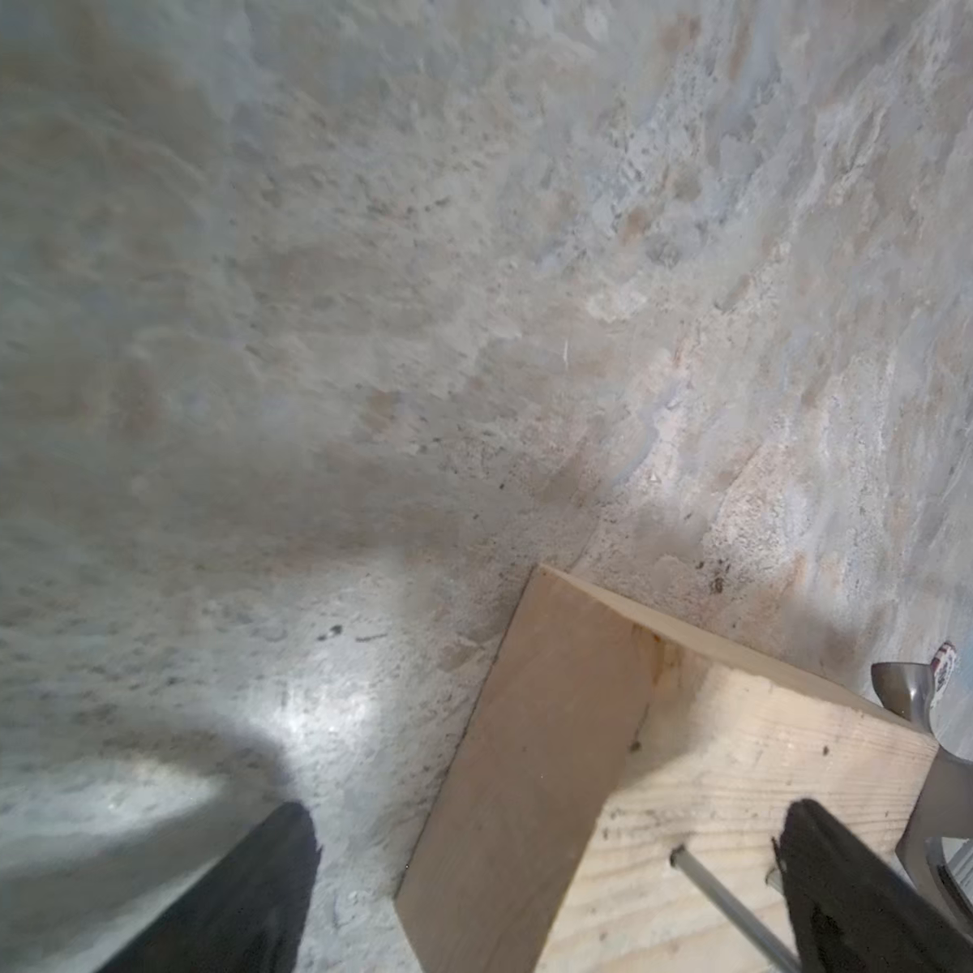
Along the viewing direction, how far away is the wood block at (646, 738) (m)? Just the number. 0.090
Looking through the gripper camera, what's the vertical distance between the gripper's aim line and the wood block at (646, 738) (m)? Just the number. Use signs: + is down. -0.016
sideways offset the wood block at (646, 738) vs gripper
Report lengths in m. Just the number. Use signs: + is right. 0.016
